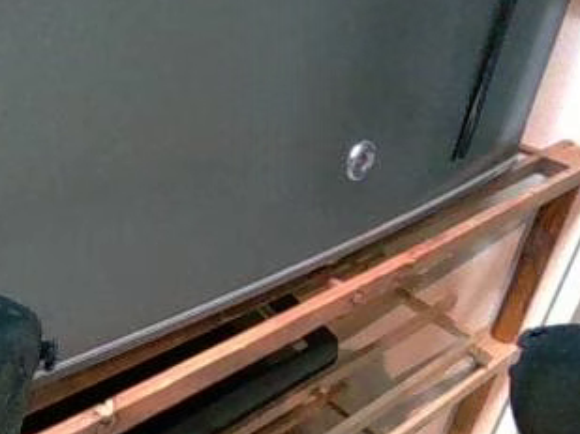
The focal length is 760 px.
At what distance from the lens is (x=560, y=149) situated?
1.923 feet

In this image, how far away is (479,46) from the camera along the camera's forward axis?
1.377ft

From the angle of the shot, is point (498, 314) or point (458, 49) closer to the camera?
point (458, 49)

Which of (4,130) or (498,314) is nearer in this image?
(4,130)

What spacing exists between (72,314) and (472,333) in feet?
1.558

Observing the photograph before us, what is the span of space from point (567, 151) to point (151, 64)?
0.416 metres

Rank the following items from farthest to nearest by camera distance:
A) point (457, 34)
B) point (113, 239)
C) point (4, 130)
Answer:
point (457, 34) → point (113, 239) → point (4, 130)

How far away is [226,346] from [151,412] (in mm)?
48

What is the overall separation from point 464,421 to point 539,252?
0.649 ft

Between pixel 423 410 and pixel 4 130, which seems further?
pixel 423 410

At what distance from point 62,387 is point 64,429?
25 millimetres

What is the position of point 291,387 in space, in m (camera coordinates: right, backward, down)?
(0.001, -0.584, 0.132)

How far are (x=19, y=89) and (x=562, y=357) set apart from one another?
0.603 feet

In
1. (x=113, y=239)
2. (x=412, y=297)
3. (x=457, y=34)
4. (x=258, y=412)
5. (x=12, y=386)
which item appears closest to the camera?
(x=12, y=386)

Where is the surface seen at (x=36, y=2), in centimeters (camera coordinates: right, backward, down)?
(-7.4, -21.8, -6.2)

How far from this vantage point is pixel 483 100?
17.45 inches

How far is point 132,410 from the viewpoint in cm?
29.6

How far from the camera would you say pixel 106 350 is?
29.7 cm

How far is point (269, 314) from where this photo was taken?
1.215 ft

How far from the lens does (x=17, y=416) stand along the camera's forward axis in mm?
93

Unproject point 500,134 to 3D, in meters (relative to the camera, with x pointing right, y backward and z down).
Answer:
(0.129, -0.490, -0.051)

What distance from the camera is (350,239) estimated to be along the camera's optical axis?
40.3cm

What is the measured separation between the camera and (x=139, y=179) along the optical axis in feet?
0.901
